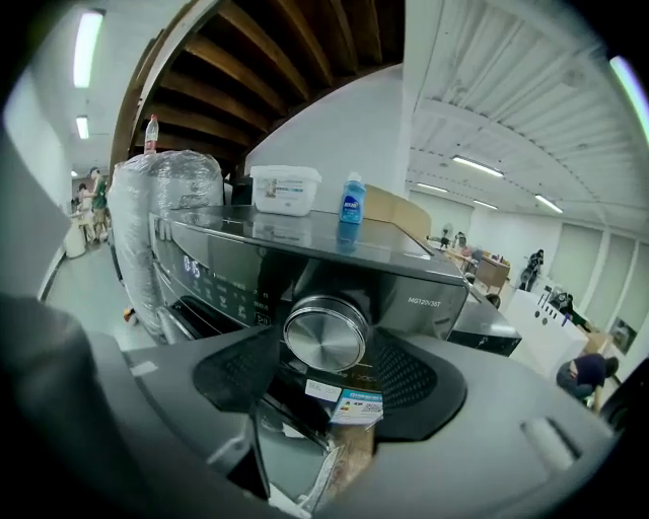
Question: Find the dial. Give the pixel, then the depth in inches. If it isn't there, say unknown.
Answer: (326, 334), 3.9 inches

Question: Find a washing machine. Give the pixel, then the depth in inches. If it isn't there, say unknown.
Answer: (427, 284), 3.7 inches

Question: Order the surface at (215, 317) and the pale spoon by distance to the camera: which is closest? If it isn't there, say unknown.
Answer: unknown

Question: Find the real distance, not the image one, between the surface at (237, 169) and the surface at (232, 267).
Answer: Approximately 87.0 inches.

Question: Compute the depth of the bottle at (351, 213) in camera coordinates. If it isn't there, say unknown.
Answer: That's 13.2 inches.

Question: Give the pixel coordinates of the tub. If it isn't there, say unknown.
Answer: (284, 189)

